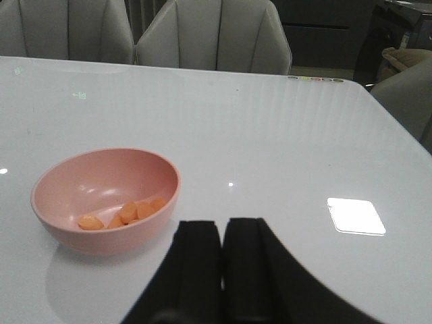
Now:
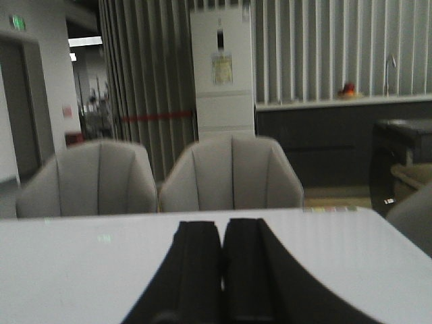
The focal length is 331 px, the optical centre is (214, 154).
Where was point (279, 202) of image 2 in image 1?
[264, 70]
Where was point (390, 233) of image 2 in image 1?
[371, 106]
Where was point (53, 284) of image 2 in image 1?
[20, 118]
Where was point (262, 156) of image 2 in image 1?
[254, 17]
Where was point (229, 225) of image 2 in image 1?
on the gripper
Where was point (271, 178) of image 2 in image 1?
[260, 43]
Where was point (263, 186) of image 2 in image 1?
[250, 51]
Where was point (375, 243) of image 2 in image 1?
[354, 113]
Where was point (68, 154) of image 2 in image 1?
out of view
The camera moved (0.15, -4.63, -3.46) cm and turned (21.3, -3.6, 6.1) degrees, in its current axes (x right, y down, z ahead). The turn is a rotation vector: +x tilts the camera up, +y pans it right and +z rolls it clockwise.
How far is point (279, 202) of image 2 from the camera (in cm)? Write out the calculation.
In image 1: (264, 70)
Lens distortion: small
Corrected for the turn = (264, 70) rotated by (-21.3, 3.6, -6.1) degrees = (282, 189)
Parallax in y = 189 - 202 = -13 px
Pixels from centre = 189 - 154 = 35 px
Depth = (focal length * move down - pixels from centre * move ahead) / parallax = (331 * (-4.63) - 35 * (-3.46)) / (-13) = (-1532.53 - (-121.1)) / (-13) = -1411.43 / (-13) = 108.6 cm
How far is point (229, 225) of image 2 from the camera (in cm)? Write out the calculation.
In image 1: it moves with the camera, so can't triangulate
Depth: about 10.1 cm
